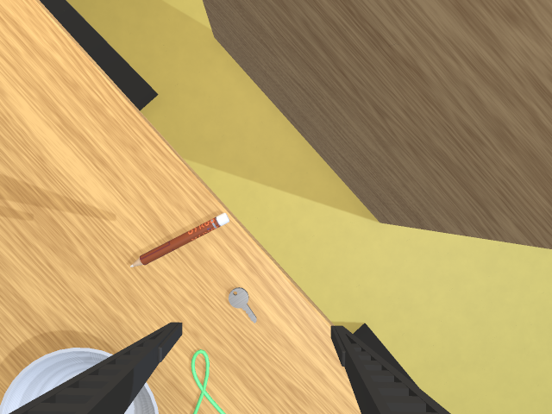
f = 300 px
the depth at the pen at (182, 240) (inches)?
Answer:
around 10.9 inches
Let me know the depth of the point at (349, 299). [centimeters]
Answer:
around 106.4 centimeters
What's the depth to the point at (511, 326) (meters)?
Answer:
around 1.081 meters
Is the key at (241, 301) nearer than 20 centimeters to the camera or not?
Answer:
no
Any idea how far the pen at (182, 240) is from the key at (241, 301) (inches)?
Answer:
around 3.2 inches
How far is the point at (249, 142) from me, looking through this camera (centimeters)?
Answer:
around 105.2 centimeters
